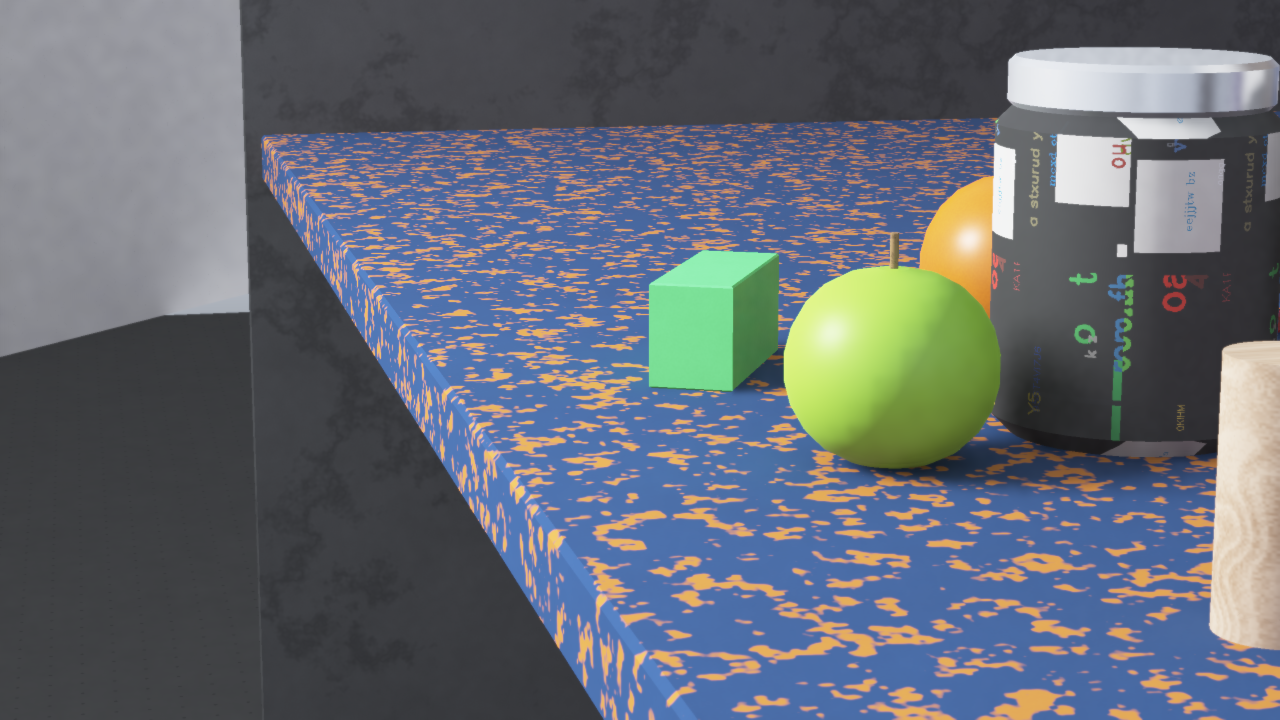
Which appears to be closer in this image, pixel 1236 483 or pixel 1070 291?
pixel 1236 483

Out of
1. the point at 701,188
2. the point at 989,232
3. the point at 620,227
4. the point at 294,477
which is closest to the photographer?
the point at 989,232

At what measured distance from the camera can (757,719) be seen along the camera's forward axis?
1.603ft

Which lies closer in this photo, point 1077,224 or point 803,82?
point 1077,224

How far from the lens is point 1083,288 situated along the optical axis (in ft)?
2.292

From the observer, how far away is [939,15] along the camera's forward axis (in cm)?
166.8

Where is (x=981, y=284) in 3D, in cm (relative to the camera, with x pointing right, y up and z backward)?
(11.4, 2.5, -81.8)

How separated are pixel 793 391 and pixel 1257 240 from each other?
0.465 feet

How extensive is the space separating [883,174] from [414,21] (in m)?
0.375

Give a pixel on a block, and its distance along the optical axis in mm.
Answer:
(713, 320), 793 mm

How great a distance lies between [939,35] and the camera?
5.483 ft

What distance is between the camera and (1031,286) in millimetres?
710

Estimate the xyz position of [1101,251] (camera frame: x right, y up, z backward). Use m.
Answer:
(0.131, 0.031, -0.694)

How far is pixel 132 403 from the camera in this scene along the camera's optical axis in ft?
14.104

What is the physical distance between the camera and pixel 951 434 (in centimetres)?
67.6

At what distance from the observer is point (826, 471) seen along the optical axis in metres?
0.691

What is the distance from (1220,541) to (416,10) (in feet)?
3.665

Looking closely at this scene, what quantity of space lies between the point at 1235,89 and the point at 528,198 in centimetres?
62.5
